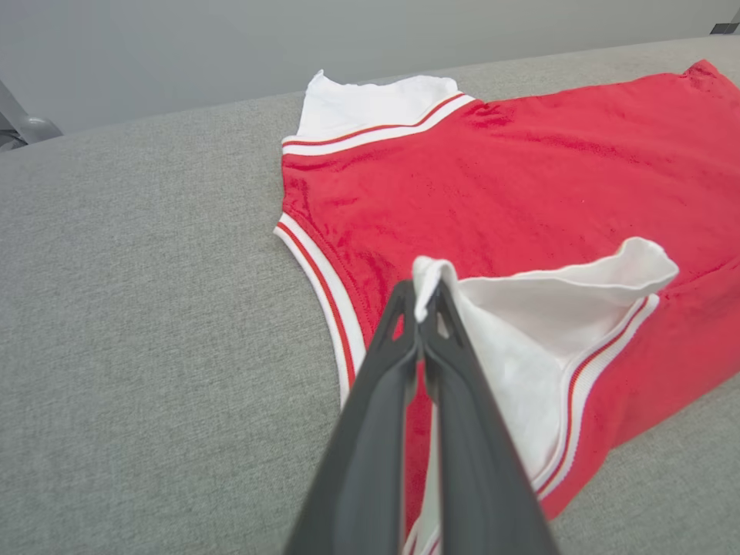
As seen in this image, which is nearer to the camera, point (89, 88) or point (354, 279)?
point (354, 279)

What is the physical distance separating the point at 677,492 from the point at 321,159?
0.922 ft

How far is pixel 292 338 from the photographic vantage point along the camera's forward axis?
20.5cm

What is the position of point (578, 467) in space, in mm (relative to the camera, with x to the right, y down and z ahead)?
(96, 88, 167)

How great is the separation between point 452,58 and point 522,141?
0.375 meters

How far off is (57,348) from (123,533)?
10.4 cm

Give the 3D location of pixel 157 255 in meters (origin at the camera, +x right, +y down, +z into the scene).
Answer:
(-0.129, -0.014, 0.239)

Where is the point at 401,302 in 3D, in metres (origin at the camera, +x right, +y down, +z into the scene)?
(0.008, 0.006, 0.096)

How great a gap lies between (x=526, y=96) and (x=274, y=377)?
0.297 metres

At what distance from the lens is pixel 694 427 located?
0.573 ft

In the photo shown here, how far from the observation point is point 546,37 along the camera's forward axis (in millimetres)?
568

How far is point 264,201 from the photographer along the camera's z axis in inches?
10.19

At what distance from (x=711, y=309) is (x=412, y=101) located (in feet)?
0.867

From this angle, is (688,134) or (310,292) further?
(688,134)

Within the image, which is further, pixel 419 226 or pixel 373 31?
pixel 373 31

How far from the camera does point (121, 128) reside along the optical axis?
1.096 feet

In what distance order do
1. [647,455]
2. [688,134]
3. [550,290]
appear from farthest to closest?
[688,134], [647,455], [550,290]

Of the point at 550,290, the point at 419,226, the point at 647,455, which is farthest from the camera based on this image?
the point at 419,226

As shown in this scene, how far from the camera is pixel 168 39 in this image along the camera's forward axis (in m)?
0.488

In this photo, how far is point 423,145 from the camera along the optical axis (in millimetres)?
279

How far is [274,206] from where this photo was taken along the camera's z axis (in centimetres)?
25.6

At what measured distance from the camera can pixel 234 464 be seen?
176 mm

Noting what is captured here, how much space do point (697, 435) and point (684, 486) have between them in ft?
0.088
